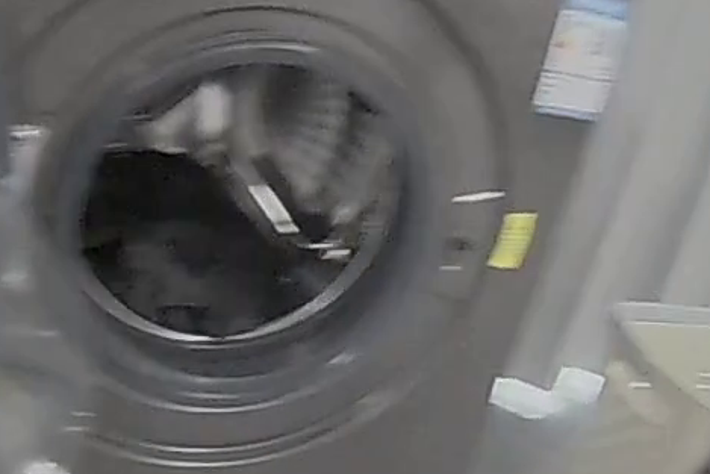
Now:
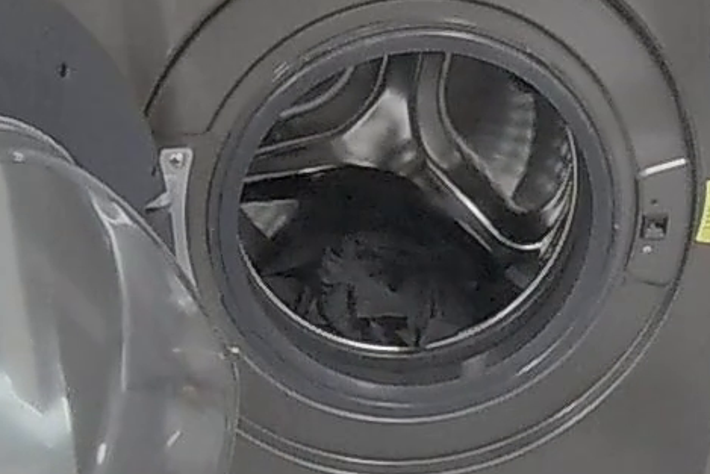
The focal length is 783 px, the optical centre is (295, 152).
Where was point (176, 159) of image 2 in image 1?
[28, 137]
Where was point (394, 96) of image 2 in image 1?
[214, 88]
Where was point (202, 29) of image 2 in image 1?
[74, 7]
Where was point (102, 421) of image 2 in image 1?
out of view
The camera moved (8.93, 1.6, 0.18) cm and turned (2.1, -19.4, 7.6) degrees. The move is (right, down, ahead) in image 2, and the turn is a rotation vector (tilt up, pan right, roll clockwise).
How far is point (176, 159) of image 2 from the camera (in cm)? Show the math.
Match in image 1: (28, 137)
Lens distortion: too large to triangulate
Depth ≈ 60.1 cm
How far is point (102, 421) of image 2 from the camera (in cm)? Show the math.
Match in image 1: out of view, so can't triangulate
Depth ≈ 48.2 cm
